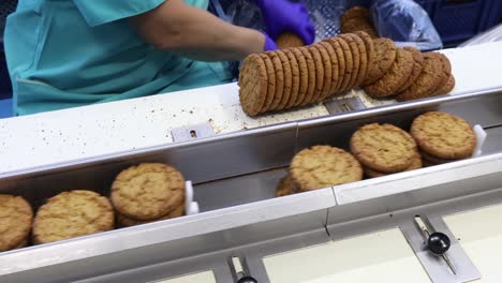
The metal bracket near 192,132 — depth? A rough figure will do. around 0.86 metres
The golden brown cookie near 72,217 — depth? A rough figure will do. around 0.70 metres
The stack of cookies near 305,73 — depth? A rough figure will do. around 0.83 metres
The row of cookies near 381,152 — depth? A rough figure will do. around 0.76 metres
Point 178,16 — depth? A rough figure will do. around 0.89 metres
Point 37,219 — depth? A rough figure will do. around 0.70 metres
